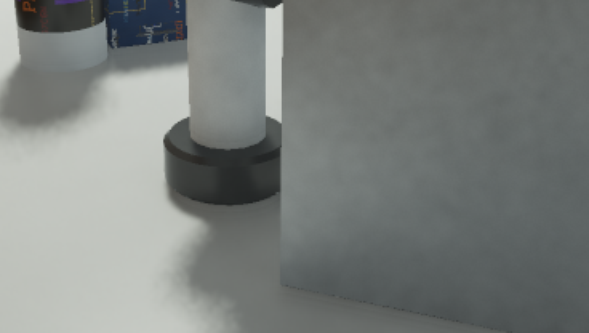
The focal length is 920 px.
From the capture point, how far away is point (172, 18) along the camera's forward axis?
0.933 m

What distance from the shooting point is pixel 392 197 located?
49.6cm

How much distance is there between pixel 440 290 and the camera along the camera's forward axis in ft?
1.678

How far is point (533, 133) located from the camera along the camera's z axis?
45.9cm

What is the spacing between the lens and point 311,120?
1.609ft

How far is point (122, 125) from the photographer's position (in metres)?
0.747

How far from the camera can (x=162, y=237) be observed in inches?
23.20

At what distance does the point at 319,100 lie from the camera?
484mm

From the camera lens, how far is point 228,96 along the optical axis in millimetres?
611

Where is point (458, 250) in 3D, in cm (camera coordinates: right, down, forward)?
(8.4, 4.3, 49.8)
